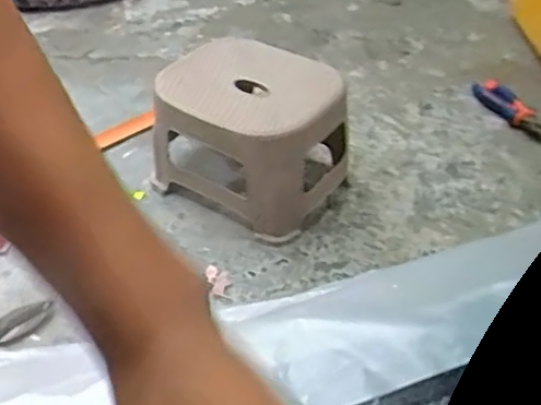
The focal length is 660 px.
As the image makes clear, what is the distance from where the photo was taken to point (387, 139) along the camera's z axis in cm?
118.2

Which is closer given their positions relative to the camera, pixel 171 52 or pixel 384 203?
pixel 384 203

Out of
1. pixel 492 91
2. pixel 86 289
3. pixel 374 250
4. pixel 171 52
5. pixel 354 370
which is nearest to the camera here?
pixel 86 289

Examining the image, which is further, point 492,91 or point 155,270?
point 492,91

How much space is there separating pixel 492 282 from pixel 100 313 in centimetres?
42.8

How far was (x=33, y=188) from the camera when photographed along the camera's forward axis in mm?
240

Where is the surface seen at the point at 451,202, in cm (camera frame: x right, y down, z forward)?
(29.0, 0.0, 104.5)

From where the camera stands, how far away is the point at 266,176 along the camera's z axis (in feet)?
2.991

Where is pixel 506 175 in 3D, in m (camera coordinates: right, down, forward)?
(0.397, -0.046, 1.098)

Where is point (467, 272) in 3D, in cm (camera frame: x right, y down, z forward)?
(18.9, 6.7, 63.0)

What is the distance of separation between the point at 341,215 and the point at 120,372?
78.3cm

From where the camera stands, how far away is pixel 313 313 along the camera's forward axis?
56.9cm

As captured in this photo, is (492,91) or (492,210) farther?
(492,91)

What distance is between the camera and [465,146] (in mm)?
1165

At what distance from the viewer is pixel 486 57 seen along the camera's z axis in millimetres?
1470

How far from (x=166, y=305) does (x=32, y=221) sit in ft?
0.193

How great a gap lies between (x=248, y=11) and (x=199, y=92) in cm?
66.8

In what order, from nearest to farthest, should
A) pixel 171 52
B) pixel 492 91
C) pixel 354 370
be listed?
pixel 354 370 → pixel 492 91 → pixel 171 52

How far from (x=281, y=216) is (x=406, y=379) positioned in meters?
0.476

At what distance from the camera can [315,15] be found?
5.206ft

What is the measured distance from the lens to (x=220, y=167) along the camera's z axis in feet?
3.660

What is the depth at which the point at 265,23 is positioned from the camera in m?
1.549

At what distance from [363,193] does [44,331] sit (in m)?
0.521
